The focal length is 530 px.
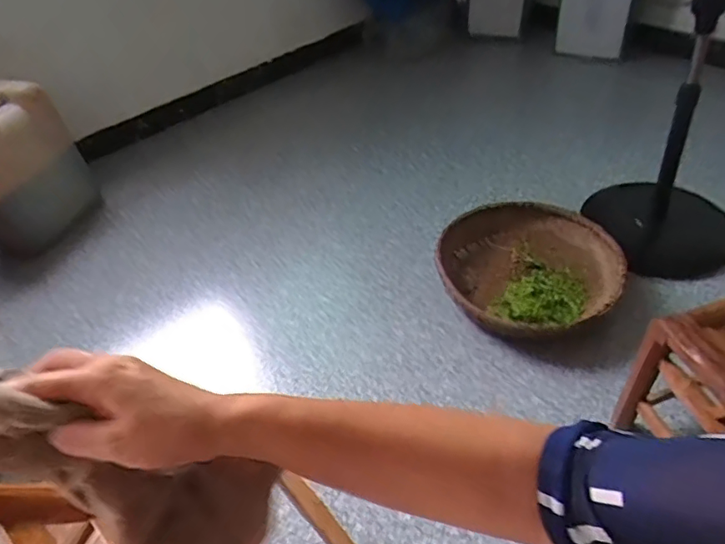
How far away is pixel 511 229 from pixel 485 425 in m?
1.065

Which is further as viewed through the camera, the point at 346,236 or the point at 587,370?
the point at 346,236

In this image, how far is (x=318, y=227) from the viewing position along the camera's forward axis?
1.515 meters

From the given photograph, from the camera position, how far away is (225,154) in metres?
1.877

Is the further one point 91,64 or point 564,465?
point 91,64

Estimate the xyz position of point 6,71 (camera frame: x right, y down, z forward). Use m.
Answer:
(-1.098, -0.619, 1.639)

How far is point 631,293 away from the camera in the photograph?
3.632ft

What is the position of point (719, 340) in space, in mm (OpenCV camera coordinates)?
(508, 97, 756)

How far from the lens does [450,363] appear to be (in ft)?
3.743

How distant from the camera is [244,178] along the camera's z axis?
174.3cm

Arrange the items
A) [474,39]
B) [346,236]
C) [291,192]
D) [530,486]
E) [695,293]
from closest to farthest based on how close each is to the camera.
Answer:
[530,486], [695,293], [346,236], [291,192], [474,39]

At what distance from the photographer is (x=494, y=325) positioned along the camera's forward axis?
1.130m

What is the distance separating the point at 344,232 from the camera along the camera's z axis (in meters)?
1.493

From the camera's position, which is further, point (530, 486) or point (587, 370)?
point (587, 370)

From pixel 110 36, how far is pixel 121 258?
0.727 m

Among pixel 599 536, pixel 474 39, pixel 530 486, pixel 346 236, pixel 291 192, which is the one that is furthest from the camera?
pixel 474 39

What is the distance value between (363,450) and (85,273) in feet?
4.506

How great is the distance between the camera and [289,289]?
135.1 centimetres

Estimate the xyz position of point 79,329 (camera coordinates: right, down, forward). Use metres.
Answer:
(-0.702, 0.144, 1.320)

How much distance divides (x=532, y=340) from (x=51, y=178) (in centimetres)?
135.7

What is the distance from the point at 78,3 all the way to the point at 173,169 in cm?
54.6

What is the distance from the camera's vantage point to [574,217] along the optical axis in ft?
4.259

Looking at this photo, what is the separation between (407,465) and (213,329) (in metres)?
1.024
